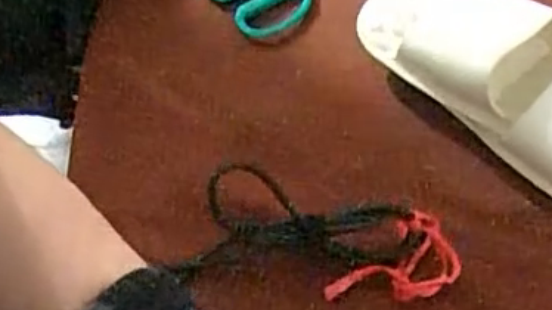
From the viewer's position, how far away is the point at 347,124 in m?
0.652

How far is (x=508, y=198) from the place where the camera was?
59.7 cm

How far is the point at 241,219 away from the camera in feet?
1.863

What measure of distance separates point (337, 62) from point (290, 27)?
0.058 m

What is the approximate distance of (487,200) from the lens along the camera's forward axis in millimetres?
601

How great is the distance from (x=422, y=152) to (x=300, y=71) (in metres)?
0.125

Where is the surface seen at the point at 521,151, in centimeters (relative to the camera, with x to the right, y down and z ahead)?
(17.6, -0.3, 57.7)

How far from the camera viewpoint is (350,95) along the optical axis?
65.4 cm

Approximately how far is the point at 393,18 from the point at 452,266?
20.3 centimetres

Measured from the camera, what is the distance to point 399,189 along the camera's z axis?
0.628m

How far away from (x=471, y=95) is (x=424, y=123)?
5.1 cm

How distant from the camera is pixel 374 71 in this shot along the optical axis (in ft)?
2.112

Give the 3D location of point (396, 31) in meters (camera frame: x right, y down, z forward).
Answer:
(0.093, -0.095, 0.629)

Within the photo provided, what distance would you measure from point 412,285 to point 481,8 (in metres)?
0.216

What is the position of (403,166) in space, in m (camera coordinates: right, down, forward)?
(0.098, 0.009, 0.628)

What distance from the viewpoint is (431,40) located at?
598mm

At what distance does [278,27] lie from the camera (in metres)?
0.689
